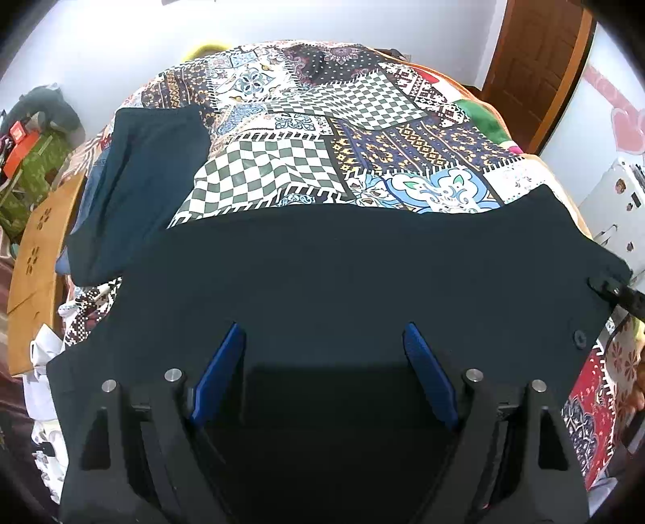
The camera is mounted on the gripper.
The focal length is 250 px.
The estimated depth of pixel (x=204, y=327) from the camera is 12.7 centimetres.
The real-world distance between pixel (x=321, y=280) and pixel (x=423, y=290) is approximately 6.2 centimetres.
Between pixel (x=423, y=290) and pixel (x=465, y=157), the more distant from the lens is pixel (x=465, y=157).
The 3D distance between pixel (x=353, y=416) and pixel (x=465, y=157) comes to 33.2 centimetres.
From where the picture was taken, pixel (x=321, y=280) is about 14.4 centimetres away.
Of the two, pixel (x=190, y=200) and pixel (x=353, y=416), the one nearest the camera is pixel (x=353, y=416).
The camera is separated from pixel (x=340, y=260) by 15.3 centimetres.
